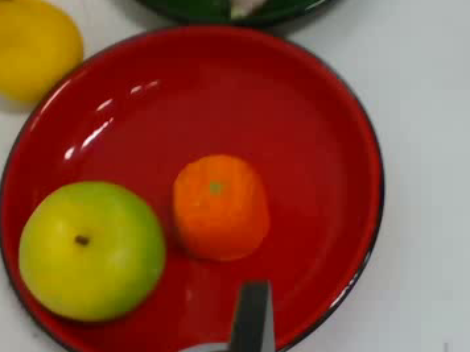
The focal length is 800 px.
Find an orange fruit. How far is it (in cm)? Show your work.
Pixel: (219, 208)
Edges: (213, 154), (227, 261)
Apparent size = √((227 - 213)² + (261 - 154)²) = 108 px
Physical size ≈ 6.8 cm
Depth = focal length × physical size / apparent size = 800 × 6.8 / 108 = 50.4 cm
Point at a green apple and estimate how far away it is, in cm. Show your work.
Pixel: (93, 252)
Edges: (19, 251), (165, 251)
Apparent size = 165 - 19 = 146 px
Physical size ≈ 8.3 cm
Depth = focal length × physical size / apparent size = 800 × 8.3 / 146 = 45.5 cm
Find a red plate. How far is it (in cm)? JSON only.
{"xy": [329, 154], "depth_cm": 52.3}
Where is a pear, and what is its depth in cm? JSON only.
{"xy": [19, 40], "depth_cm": 51.9}
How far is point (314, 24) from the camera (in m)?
0.584
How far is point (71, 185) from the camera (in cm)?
48.6
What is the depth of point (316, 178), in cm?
52.3
